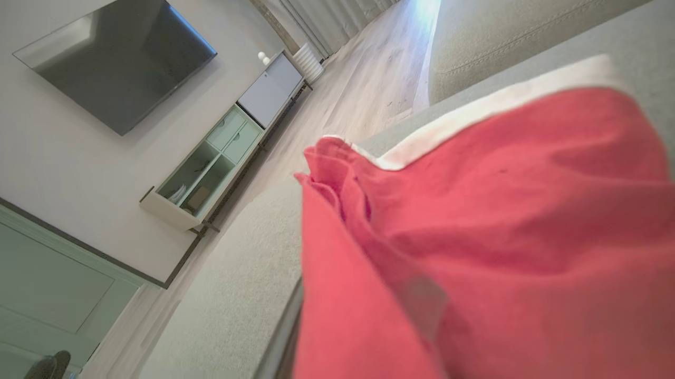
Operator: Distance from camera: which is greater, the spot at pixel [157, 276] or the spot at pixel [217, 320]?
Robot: The spot at pixel [157, 276].
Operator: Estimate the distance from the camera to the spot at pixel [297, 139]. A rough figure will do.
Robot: 201 cm.
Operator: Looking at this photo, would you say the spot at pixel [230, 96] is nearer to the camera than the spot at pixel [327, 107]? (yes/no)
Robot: No.
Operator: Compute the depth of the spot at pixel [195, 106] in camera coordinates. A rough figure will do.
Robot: 223 cm.
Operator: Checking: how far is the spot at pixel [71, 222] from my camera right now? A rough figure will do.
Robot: 154 cm.
